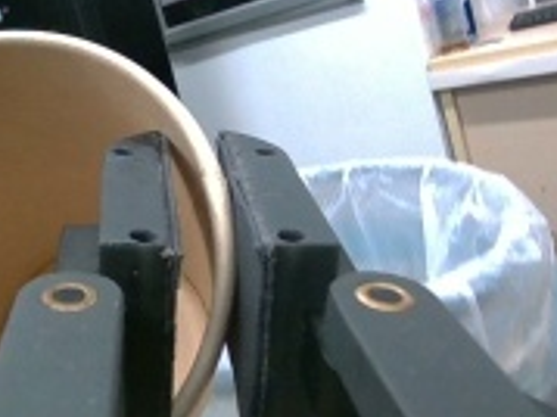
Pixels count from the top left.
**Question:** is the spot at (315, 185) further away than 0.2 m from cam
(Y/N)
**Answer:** Y

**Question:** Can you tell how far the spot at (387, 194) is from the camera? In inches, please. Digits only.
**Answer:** 16

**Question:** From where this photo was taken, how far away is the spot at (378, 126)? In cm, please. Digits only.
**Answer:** 168

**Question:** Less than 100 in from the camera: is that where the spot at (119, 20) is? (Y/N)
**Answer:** Y

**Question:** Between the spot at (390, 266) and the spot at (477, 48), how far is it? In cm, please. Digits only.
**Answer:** 130

